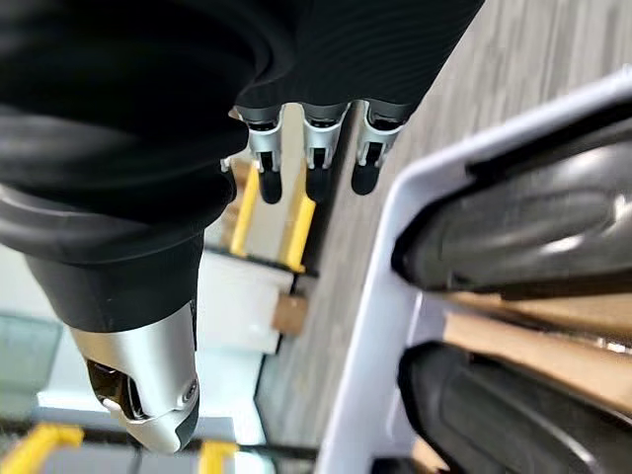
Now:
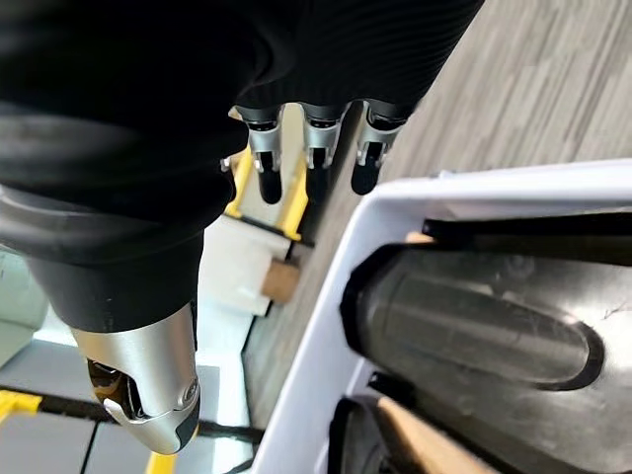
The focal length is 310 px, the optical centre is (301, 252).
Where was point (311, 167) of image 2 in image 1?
on the gripper
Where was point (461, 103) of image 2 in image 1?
[438, 130]
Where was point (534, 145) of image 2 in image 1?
hidden
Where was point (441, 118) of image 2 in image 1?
[423, 145]
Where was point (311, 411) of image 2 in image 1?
[374, 370]
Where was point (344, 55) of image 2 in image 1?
on the gripper
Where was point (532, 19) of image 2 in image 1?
[485, 60]
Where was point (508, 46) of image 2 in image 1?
[468, 83]
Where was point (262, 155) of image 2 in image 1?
on the gripper
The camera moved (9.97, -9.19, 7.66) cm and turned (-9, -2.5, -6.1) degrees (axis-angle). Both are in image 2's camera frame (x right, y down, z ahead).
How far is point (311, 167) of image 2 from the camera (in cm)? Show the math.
Same point in image 1: it moves with the camera, so can't triangulate
Estimated depth ≈ 17.2 cm
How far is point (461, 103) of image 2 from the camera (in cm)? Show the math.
Same point in image 1: (438, 130)
Lens distortion: small
With the camera's turn undone = (438, 130) rotated by (9, 2.5, 6.1) degrees = (482, 84)
Parallax in x = 482 - 461 = 21 px
Pixels from centre = 482 - 301 = 181 px
Depth = (focal length × move right - pixels from centre × move ahead) / parallax = (310 × 9.97 - 181 × 7.66) / 21 = (3090.7 - 1386.46) / 21 = 1704.24 / 21 = 81.2 cm
